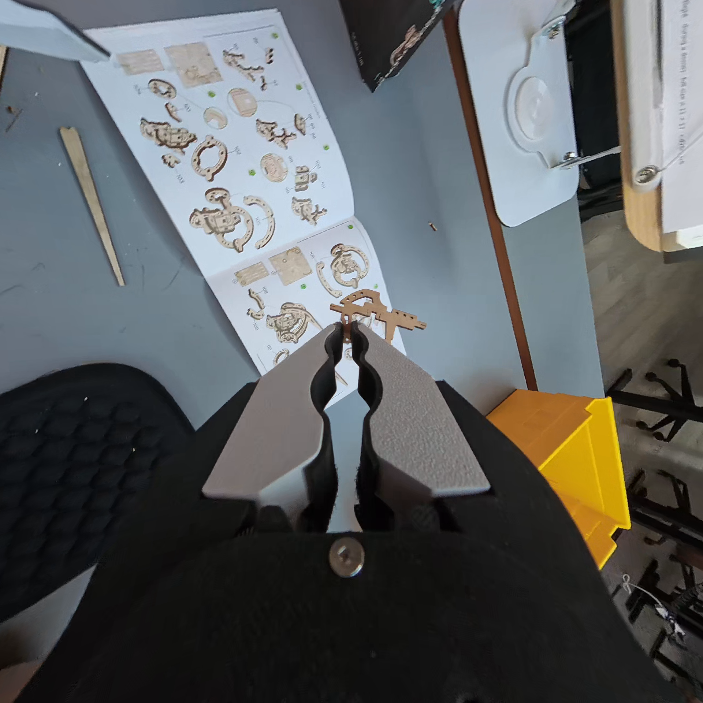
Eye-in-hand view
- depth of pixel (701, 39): 188 mm
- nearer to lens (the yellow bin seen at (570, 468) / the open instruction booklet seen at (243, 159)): The open instruction booklet
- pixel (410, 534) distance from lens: 53 mm
